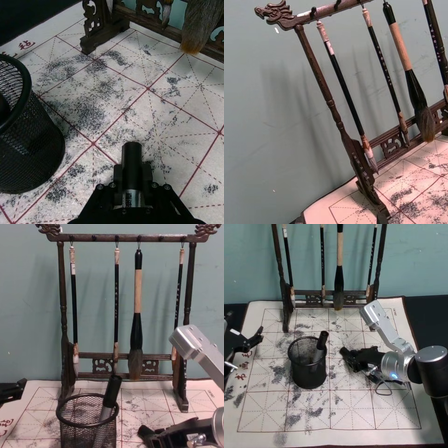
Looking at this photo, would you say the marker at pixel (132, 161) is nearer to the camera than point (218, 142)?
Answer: yes
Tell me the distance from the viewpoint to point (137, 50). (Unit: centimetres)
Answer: 27.9
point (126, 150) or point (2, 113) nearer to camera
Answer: point (2, 113)
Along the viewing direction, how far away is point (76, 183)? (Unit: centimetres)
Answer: 17.6
